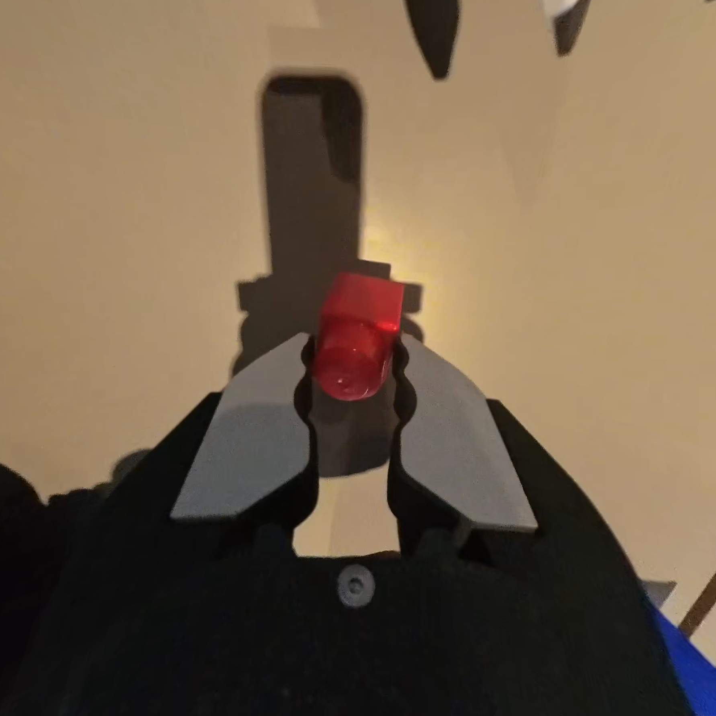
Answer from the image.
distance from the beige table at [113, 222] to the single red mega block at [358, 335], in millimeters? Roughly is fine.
149 mm

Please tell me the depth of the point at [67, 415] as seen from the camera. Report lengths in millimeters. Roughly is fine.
203 mm

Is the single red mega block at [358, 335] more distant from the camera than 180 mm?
no

